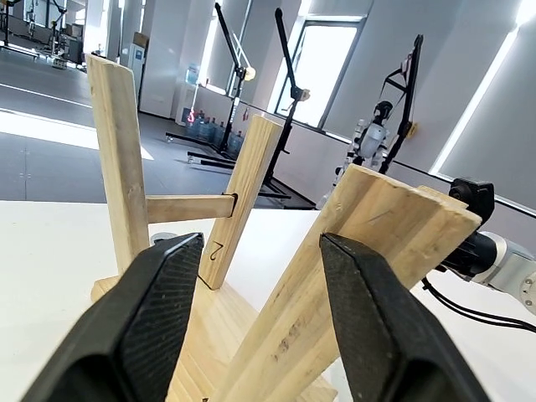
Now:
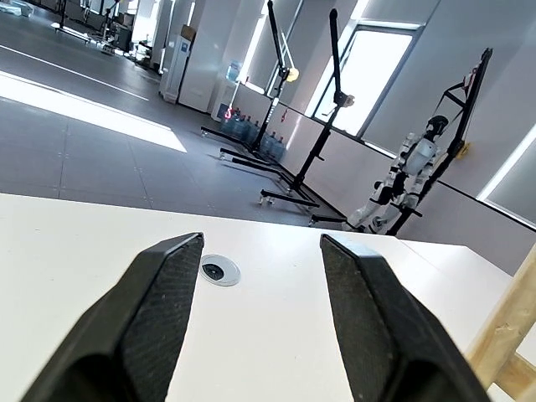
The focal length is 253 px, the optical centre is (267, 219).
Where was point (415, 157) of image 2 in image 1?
[368, 141]
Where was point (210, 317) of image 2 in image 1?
hidden
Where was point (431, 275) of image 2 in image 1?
hidden
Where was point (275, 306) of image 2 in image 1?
hidden
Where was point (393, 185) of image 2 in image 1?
hidden
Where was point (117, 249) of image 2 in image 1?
[83, 234]
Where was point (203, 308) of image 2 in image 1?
hidden
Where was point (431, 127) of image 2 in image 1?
[378, 112]
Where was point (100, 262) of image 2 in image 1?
[70, 243]
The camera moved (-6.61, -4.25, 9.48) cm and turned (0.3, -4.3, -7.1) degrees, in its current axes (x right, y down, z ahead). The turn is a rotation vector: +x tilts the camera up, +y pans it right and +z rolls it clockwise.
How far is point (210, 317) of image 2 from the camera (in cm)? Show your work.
Same point in image 1: hidden, so can't triangulate
Depth ≈ 26.8 cm
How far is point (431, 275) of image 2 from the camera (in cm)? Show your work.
Same point in image 1: hidden, so can't triangulate
Depth ≈ 67.7 cm
